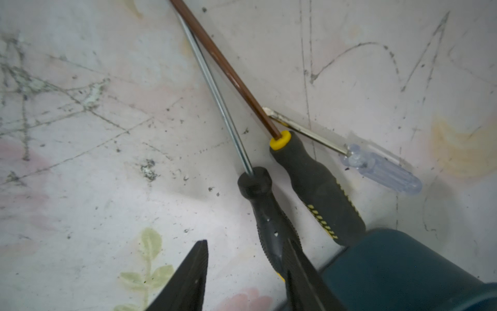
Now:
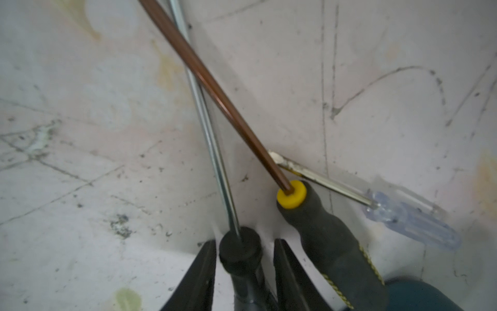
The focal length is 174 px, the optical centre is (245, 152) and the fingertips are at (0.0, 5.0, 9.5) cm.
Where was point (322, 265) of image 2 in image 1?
[307, 196]
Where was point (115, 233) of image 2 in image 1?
[144, 176]
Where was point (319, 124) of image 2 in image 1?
[302, 87]
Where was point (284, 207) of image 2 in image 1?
[274, 149]
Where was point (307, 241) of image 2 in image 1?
[294, 178]
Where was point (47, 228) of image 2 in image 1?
[91, 169]
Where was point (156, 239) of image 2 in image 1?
[176, 182]
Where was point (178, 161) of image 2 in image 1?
[195, 114]
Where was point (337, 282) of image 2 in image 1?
[320, 211]
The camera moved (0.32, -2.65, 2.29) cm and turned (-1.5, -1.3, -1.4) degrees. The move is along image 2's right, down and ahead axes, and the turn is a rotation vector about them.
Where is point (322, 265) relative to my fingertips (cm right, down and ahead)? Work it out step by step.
Same point in image 1: (307, 196)
Lens distortion: small
Corrected for the turn = (307, 196) rotated by (1.5, 1.3, 1.4) degrees = (310, 193)
Shift in y = 193 - 265 = -72 px
Pixels from centre = 193 - 152 = 41 px
Depth = (focal length × move down - pixels from centre × move ahead) / shift = (174 × (-2.65) - 41 × 2.29) / (-72) = (-461.1 - 93.89) / (-72) = -554.99 / (-72) = 7.7 cm
Right of the camera ≈ 3.4 cm
Down from the camera ≈ 4.7 cm
Offset = (right, down, depth) - fingertips = (3.4, 4.7, 7.7) - (0.0, 5.0, 9.5) = (3.4, -0.3, -1.8) cm
Between the fingers? maybe
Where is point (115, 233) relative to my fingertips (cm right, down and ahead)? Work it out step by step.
Same point in image 1: (144, 176)
Lens distortion: small
Corrected for the turn = (144, 176) rotated by (1.5, 1.3, 1.4) degrees = (149, 169)
Shift in y = 169 - 233 = -64 px
Pixels from centre = 169 - 152 = 17 px
Depth = (focal length × move down - pixels from centre × move ahead) / shift = (174 × (-2.65) - 17 × 2.29) / (-64) = (-461.1 - 38.93) / (-64) = -500.03 / (-64) = 7.8 cm
Right of the camera ≈ -5.8 cm
Down from the camera ≈ 3.4 cm
Offset = (right, down, depth) - fingertips = (-5.8, 3.4, 7.8) - (0.0, 5.0, 9.5) = (-5.8, -1.6, -1.7) cm
Between the fingers? no
